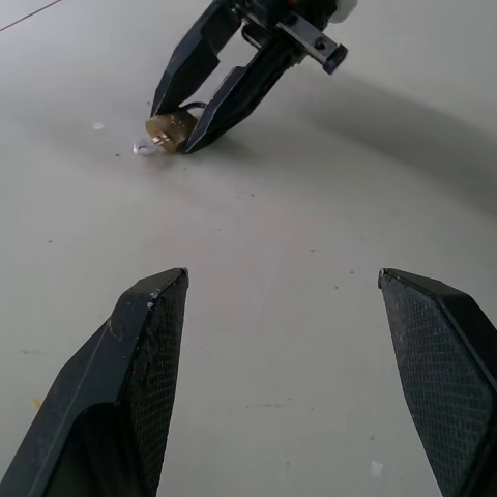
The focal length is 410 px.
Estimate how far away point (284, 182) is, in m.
0.229
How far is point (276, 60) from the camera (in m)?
0.227
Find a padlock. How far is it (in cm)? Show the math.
Location: (169, 129)
Opposite edges: (153, 117), (187, 137)
Apparent span = sqrt((187 - 153)**2 + (137 - 117)**2) = 39 px
Real span ~ 2.3 cm
Depth = focal length * real span / apparent span = 410 * 2.3 / 39 = 24.2 cm
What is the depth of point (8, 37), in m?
0.271
